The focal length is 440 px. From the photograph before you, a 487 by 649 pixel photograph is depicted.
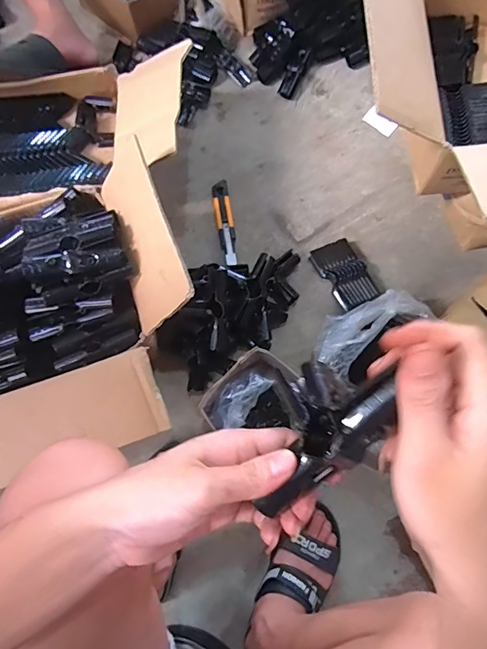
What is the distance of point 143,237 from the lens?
0.65 meters

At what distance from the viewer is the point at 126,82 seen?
81.2 cm

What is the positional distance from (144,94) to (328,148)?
0.37 metres

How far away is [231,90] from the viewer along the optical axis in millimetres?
945

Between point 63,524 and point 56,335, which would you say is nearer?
point 63,524

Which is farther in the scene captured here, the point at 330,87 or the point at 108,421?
the point at 330,87

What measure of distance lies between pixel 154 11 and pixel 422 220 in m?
0.71

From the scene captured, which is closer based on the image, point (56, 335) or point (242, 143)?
point (56, 335)

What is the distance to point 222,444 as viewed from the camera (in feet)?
0.91

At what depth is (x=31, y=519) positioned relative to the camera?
271 millimetres

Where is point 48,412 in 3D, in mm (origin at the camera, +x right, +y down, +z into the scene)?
(-286, 129, 644)

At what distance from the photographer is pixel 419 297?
0.83 meters

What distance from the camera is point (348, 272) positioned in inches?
31.26

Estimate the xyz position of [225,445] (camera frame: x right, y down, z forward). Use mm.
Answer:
(-11, 78, 277)

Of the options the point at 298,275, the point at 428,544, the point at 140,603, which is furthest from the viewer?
the point at 298,275

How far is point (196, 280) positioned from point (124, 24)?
0.63 m

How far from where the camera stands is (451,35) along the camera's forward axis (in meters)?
0.74

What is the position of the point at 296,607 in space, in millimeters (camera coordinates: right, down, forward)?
(75, 396, 592)

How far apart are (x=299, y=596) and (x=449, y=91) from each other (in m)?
0.82

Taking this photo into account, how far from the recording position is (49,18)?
0.87 meters

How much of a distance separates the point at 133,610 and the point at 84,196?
0.61m

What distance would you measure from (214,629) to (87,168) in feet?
2.76

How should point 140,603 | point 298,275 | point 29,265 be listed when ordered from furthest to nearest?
point 298,275, point 29,265, point 140,603
